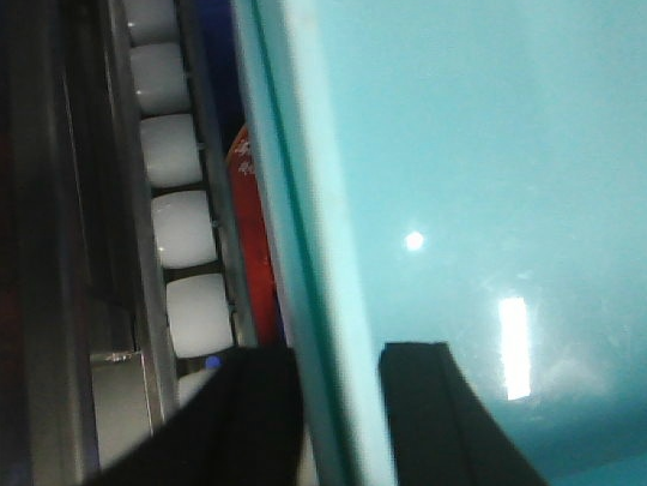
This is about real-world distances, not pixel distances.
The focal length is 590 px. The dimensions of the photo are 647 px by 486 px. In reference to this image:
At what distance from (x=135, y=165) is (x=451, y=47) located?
140 millimetres

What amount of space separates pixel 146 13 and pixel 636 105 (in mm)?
212

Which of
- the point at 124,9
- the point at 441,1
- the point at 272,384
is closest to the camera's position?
the point at 272,384

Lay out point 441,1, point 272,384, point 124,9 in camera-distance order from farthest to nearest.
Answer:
point 124,9 > point 441,1 > point 272,384

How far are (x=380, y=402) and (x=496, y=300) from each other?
11.5 cm

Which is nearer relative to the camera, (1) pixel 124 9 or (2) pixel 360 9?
(2) pixel 360 9

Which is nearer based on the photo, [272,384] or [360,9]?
[272,384]

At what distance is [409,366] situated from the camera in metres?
0.093

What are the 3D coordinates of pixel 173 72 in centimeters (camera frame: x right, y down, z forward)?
(-6.9, -7.8, 26.8)

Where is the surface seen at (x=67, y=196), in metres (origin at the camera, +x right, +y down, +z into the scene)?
(-0.107, -0.020, 0.250)

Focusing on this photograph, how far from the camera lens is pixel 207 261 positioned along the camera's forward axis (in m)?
0.246

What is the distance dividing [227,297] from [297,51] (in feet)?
0.533

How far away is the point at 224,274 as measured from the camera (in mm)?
246

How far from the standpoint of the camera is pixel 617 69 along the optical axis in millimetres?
202

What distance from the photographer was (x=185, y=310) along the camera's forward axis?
0.241 m

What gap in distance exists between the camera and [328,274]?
0.097m

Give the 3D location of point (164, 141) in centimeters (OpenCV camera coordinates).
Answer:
(-6.9, -4.4, 25.7)

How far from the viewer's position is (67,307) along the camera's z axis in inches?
9.66

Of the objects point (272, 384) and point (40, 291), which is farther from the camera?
point (40, 291)

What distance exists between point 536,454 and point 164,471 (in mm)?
166

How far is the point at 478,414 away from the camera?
0.084 m

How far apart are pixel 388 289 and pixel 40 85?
0.183 metres

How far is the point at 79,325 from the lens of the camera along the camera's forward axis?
24.5 cm
